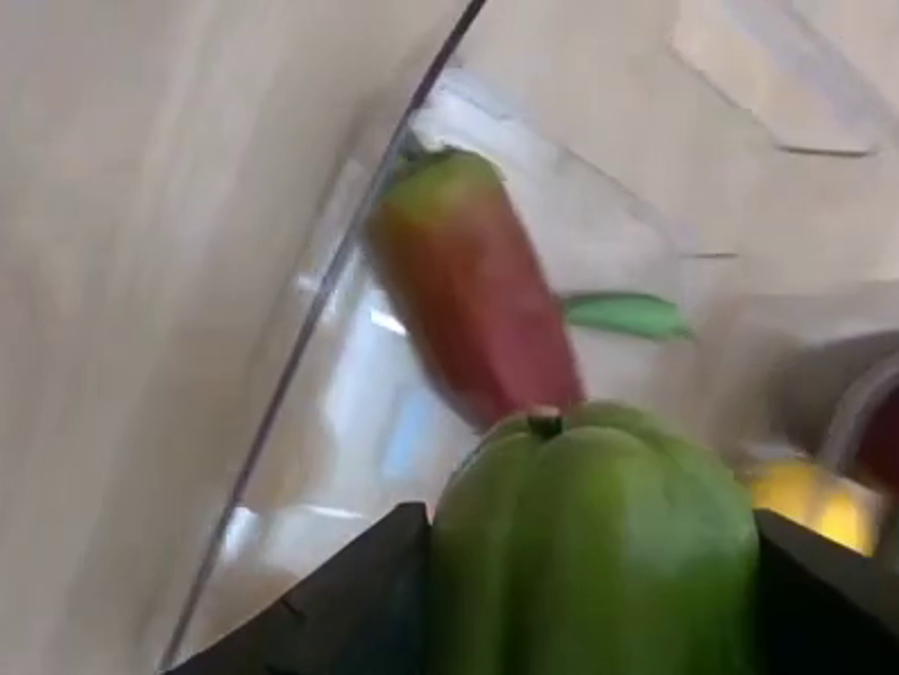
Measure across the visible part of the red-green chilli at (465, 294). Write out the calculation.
Real span ≈ 5.0 cm
Edges: (403, 323), (537, 261)
Span in the image = √((537 − 403)² + (323 − 261)²) = 148 px
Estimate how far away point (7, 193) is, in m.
0.19
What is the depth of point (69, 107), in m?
0.19
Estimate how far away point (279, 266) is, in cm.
22.7
